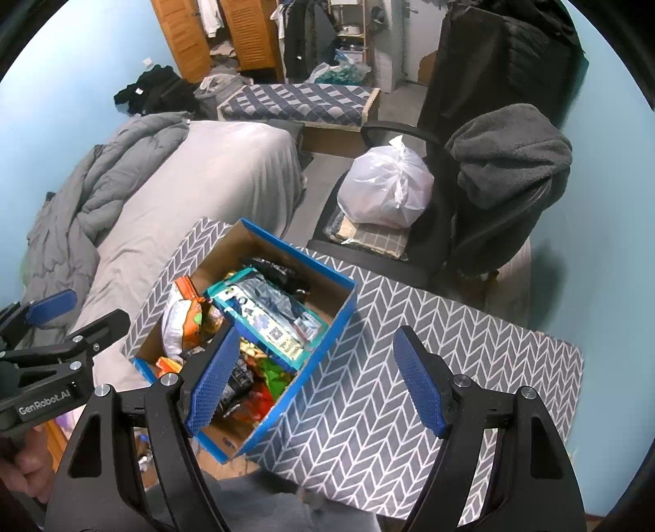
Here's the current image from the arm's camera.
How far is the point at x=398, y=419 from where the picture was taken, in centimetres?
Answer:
33.1
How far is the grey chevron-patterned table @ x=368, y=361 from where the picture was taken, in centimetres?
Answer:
38.1
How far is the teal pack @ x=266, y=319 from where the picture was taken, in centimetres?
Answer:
31.1
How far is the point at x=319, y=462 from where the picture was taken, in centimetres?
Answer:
31.2
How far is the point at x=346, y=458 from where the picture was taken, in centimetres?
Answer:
31.1
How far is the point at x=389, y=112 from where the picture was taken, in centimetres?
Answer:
182.9
